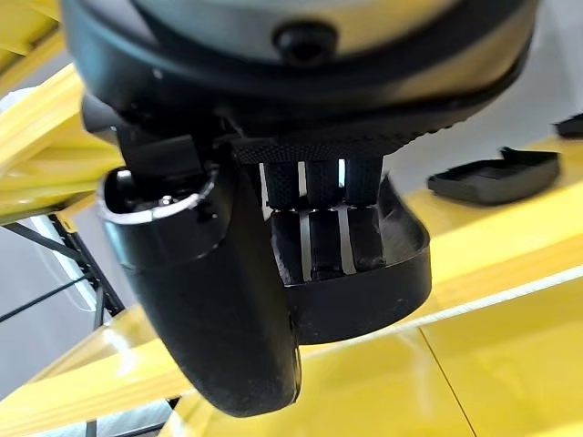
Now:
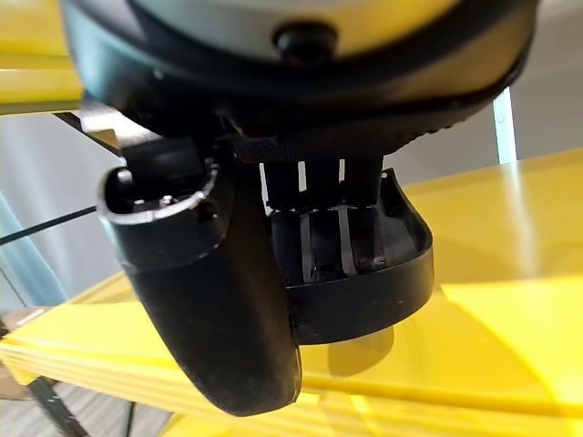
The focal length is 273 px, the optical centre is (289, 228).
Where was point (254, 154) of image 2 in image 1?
on the gripper
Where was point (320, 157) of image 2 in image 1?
on the gripper
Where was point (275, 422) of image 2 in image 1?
hidden
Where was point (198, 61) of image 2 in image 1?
on the gripper
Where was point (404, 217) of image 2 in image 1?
on the gripper
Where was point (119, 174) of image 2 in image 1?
on the gripper
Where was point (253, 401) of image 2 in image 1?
on the gripper
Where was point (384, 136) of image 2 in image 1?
on the gripper
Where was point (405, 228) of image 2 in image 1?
on the gripper
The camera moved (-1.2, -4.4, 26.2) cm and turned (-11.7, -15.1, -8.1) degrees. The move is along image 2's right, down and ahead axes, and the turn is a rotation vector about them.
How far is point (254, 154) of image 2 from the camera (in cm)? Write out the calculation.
Match in image 1: it moves with the camera, so can't triangulate
Estimated depth ≈ 6.7 cm
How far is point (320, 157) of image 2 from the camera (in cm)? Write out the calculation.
Match in image 1: it moves with the camera, so can't triangulate
Estimated depth ≈ 7.1 cm
